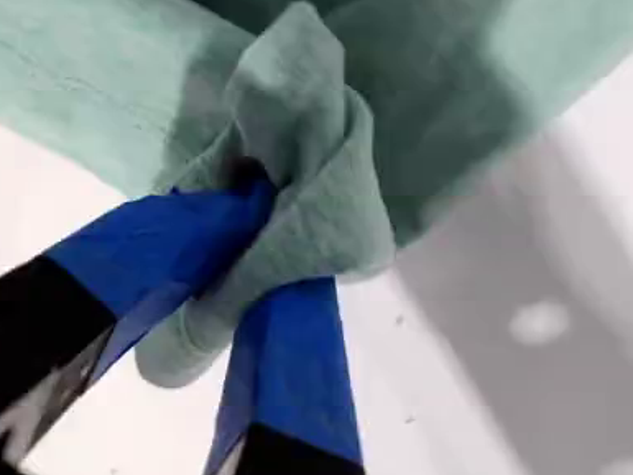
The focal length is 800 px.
Q: the spot at x=122, y=470 or the spot at x=107, y=196 nearer to camera
Tell me briefly.
A: The spot at x=107, y=196.
Q: Give me the range from the camera to the spot at x=554, y=217. Report lengths in m. Tell me briefly.
A: About 0.173 m from the camera.
Q: Looking at this photo, is the spot at x=400, y=456 or the spot at x=469, y=242 farther from where the picture was taken? Answer in a sentence.
A: The spot at x=400, y=456, it's more distant.
Q: distance from camera to the spot at x=545, y=431? Report lengths in m. Answer in a sentence.
A: That's 0.193 m.
